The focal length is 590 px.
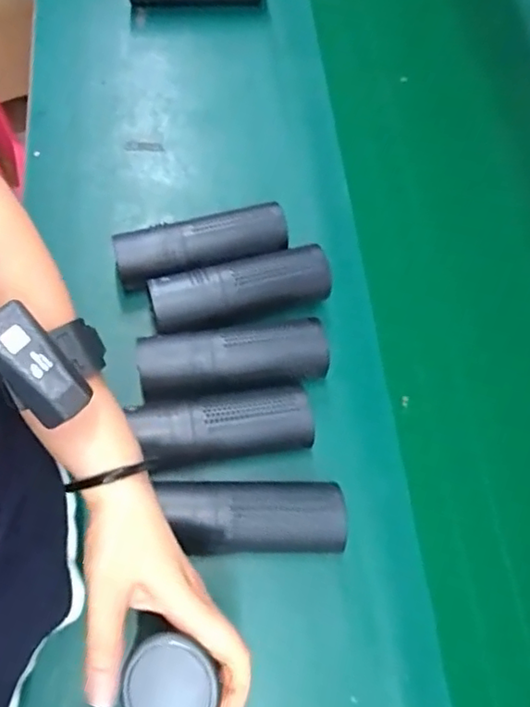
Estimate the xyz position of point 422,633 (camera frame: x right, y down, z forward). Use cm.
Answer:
(10.5, 21.5, 51.3)

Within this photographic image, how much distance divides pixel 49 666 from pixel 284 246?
1.347 feet

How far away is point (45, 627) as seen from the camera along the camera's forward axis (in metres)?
0.379

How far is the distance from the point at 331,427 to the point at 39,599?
0.299 m

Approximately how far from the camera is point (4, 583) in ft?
1.034

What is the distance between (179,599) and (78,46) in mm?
661

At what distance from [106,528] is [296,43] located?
592 mm

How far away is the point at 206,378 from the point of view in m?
0.517

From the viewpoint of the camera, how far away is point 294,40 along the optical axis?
689 millimetres

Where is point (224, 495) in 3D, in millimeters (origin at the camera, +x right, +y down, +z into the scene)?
(-43, 109, 470)

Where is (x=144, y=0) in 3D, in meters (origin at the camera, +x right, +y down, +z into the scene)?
(-0.165, -0.449, 0.710)

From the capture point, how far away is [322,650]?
507 millimetres

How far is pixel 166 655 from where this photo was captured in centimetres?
32.2

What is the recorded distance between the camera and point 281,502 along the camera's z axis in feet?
1.572

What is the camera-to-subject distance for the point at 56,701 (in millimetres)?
449

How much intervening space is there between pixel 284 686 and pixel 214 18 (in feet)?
2.301

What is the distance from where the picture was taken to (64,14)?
70.9cm
